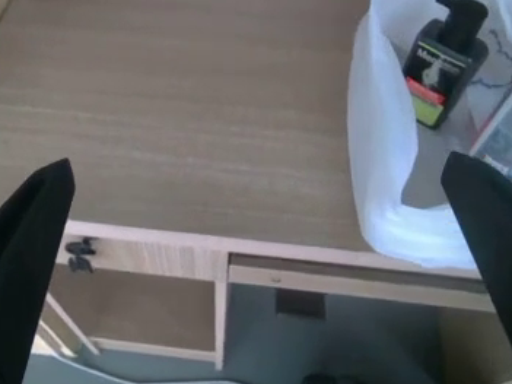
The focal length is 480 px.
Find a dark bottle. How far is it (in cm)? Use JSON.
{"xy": [447, 57], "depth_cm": 43.3}
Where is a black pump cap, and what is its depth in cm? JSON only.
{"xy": [466, 18], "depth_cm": 40.9}
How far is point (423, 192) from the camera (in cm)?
45.8
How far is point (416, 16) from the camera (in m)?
0.516
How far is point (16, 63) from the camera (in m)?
0.549
